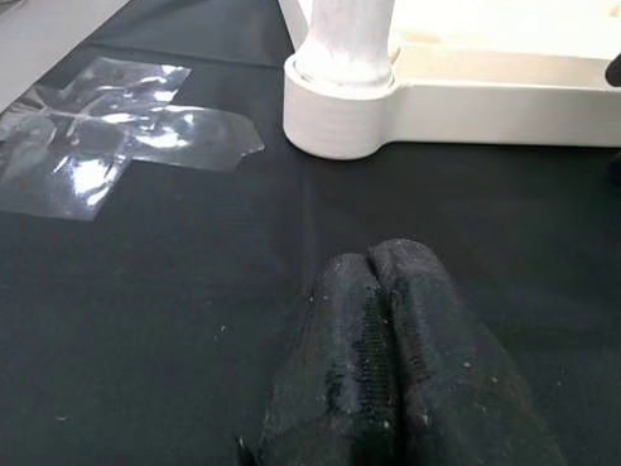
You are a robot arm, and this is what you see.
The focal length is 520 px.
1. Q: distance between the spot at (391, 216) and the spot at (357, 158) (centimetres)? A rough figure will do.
5 cm.
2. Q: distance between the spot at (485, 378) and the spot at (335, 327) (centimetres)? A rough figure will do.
2 cm.
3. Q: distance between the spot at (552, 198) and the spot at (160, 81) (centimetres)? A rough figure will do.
25 cm.
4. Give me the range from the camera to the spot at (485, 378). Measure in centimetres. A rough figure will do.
6 cm.
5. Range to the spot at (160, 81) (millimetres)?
340 mm.
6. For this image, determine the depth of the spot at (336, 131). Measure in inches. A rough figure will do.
11 in.
